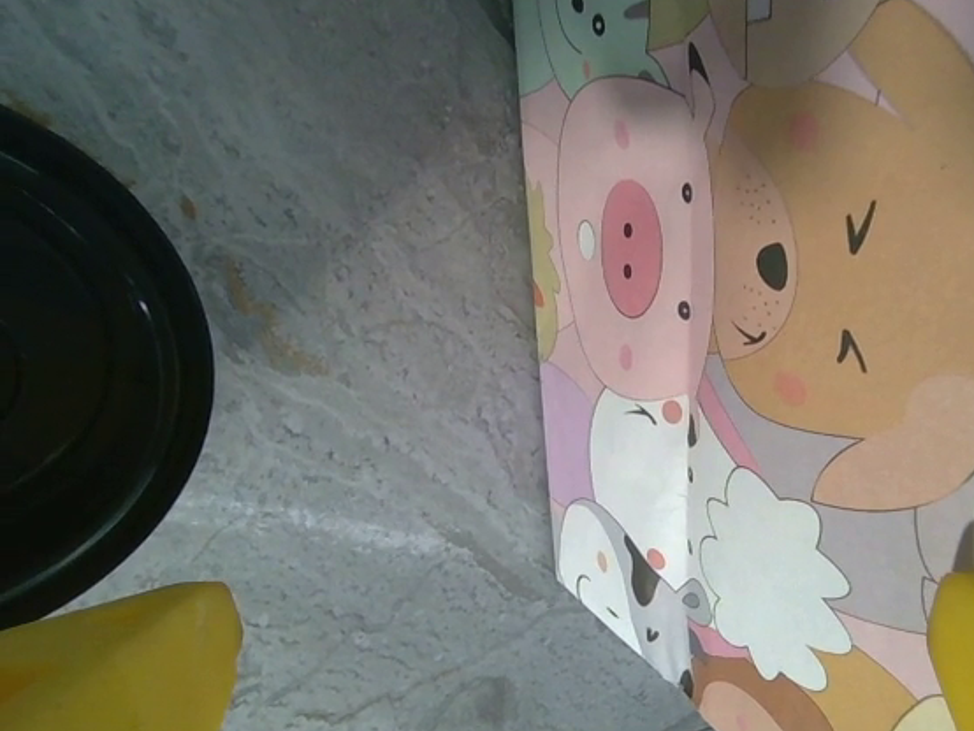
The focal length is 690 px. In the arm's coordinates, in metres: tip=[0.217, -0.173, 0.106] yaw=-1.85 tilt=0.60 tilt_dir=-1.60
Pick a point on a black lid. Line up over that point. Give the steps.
Black lid: at (106, 352)
Spot straight below the gripper: (365, 404)
Gap right in the picture ≈ -0.051 m
Gap up in the picture ≈ 0.024 m
Picture right, in the arm's axes = (cos(yaw), sin(yaw)) = (cos(-1.85), sin(-1.85)) = (-0.276, -0.961)
Picture up, in the arm's axes = (-sin(yaw), cos(yaw)) = (0.961, -0.276)
Move = gap right × picture right + gap up × picture up = -0.051 × (-0.276, -0.961) + 0.024 × (0.961, -0.276) = (0.037, 0.042) m
Goal = tip + move = (0.217, -0.173) + (0.037, 0.042) = (0.254, -0.131) m
Distance to move = √(0.037² + 0.042²) = 0.056 m
Already lined up (within 0.02 m)? 0.056 ≥ 0.02, so no
